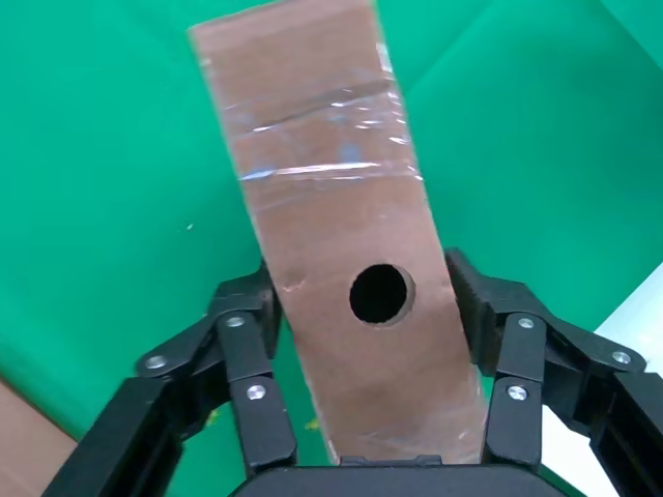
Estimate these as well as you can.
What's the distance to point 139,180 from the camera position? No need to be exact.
35 centimeters
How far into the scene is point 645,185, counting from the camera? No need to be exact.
39 centimeters
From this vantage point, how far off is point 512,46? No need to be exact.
36 centimeters
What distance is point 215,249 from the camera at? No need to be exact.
36 centimeters
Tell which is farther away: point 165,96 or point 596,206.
Point 596,206
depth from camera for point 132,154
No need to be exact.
34 centimeters
